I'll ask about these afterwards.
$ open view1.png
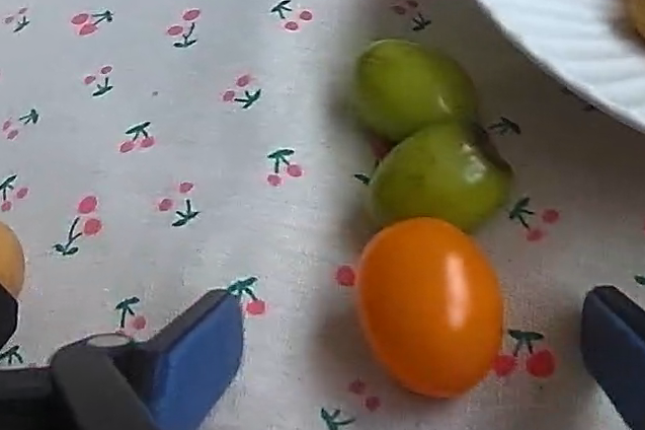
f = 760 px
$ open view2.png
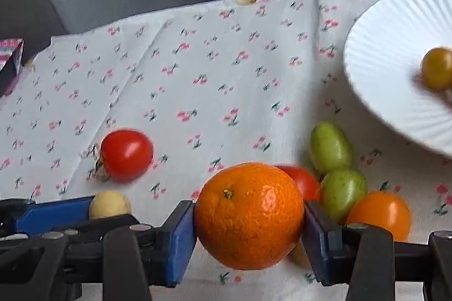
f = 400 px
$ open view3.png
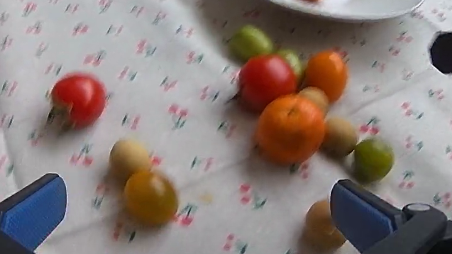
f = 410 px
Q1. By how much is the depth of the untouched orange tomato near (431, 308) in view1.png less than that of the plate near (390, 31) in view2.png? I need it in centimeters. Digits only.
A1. 14.0

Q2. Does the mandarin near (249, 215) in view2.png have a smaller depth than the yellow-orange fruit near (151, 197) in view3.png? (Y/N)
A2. Y

